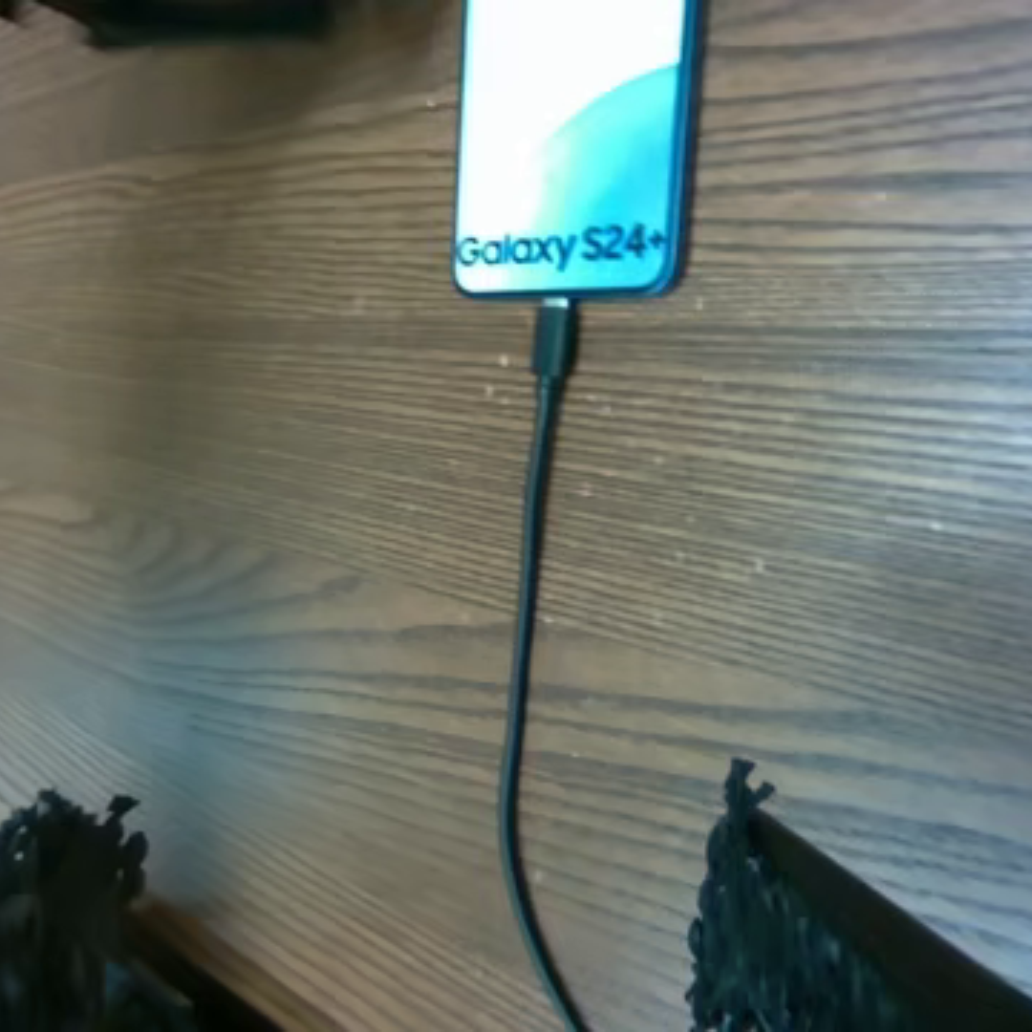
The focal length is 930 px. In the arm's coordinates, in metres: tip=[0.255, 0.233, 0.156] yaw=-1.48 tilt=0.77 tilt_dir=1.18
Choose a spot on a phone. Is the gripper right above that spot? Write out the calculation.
Phone: at (577, 81)
Where the gripper would land: (877, 607)
Error right in the picture ≈ -0.083 m
Error up in the picture ≈ 0.138 m
Picture right, in the arm's axes = (cos(yaw), sin(yaw)) = (cos(-1.48), sin(-1.48)) = (0.091, -0.996)
Picture up, in the arm's axes = (-sin(yaw), cos(yaw)) = (0.996, 0.091)
Move = error right · picture right + error up · picture up = -0.083 · (0.091, -0.996) + 0.138 · (0.996, 0.091) = (0.130, 0.095) m
Target = tip + move = (0.255, 0.233) + (0.130, 0.095) = (0.385, 0.328) m
Length of the move = √(0.130² + 0.095²) = 0.161 m
Lined up (within 0.02 m)? 0.161 ≥ 0.02, so no
